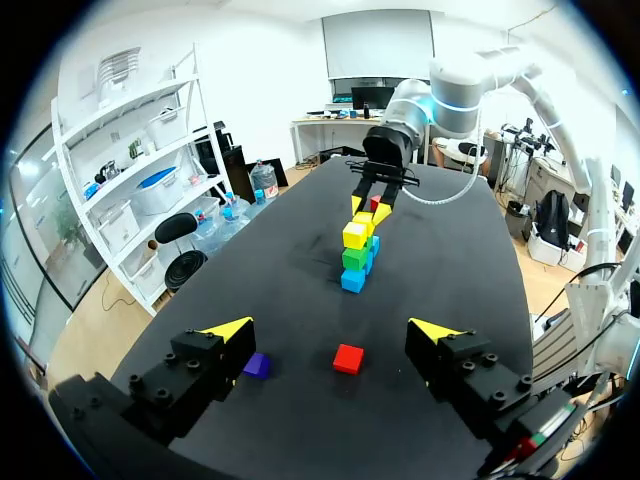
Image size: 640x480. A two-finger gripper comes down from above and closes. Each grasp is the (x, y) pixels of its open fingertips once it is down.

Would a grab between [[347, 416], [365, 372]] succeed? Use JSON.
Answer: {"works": false, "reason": "finger_hits_object"}

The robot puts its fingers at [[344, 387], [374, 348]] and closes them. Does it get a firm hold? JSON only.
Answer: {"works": true}

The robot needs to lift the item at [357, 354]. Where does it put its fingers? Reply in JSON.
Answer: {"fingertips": [[330, 357], [368, 367]]}

